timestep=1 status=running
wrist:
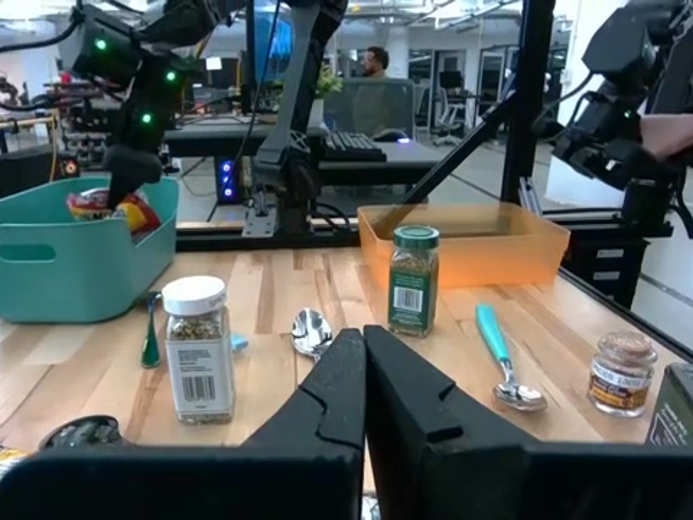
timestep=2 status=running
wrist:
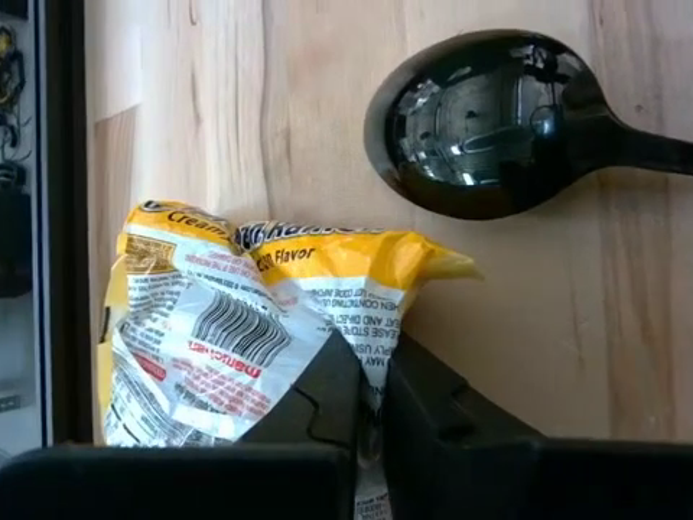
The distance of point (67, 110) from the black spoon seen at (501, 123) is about 22.6 cm.
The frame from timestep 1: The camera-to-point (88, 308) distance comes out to 48.4 cm.
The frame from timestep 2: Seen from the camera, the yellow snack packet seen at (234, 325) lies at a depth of 12.0 cm.
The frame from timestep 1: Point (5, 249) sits 45.1 cm from the camera.
